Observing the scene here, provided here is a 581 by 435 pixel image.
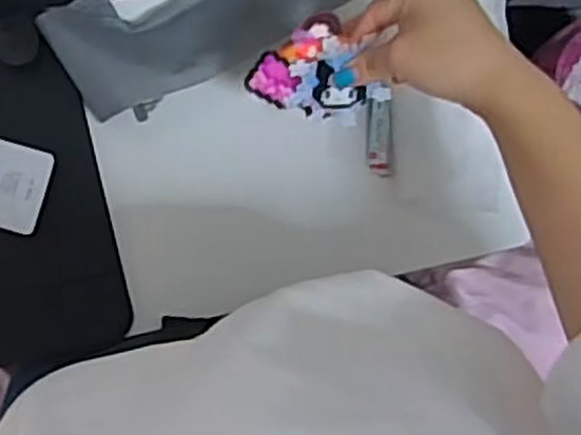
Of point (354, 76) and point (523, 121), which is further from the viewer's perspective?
point (354, 76)

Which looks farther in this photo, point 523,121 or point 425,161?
point 425,161

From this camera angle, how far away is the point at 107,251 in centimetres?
58.1

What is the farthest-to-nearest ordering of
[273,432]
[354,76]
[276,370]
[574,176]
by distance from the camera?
[354,76], [574,176], [276,370], [273,432]

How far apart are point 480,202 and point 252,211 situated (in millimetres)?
172

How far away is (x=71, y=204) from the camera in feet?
1.895

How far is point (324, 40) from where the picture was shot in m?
0.506

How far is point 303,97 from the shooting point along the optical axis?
1.754ft

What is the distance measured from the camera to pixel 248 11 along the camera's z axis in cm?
58.9

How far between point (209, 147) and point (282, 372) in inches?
12.66

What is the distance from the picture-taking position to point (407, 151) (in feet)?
2.009

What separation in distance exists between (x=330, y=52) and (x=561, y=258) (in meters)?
0.190

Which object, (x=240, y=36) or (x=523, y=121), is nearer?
(x=523, y=121)

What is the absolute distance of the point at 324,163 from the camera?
0.617 m

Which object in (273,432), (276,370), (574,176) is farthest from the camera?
(574,176)

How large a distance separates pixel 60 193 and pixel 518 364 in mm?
336

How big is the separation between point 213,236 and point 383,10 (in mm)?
218

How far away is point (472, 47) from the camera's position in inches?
18.01

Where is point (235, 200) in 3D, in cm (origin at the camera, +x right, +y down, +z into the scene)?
(-4.3, -1.3, 62.0)

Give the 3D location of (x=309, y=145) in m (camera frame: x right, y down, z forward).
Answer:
(0.014, -0.054, 0.615)

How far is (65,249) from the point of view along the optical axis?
0.579 meters

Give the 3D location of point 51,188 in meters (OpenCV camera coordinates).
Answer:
(-0.174, -0.022, 0.572)

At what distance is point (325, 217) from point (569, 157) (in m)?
0.231
